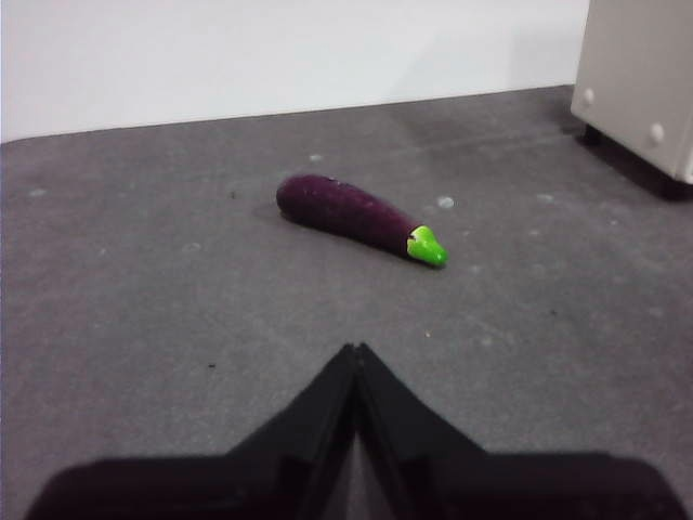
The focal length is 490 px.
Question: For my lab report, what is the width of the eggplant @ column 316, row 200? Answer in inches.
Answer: 1.5

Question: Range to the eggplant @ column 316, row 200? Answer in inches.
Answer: 15.9

